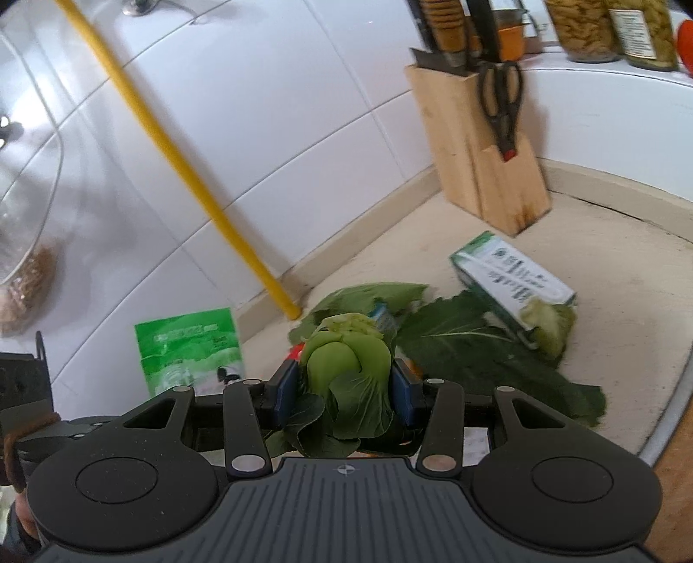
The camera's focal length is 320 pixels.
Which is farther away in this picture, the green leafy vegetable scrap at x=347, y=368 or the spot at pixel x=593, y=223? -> I'd go with the spot at pixel x=593, y=223.
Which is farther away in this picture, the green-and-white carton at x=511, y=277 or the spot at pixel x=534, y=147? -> I'd go with the spot at pixel x=534, y=147.
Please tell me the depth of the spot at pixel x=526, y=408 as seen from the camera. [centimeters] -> It's 7.6 centimeters away.
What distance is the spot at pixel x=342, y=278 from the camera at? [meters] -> Somewhere near 0.458 meters.
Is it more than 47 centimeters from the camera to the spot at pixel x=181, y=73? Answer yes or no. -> no
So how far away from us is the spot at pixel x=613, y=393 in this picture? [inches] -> Looks like 6.8 inches.
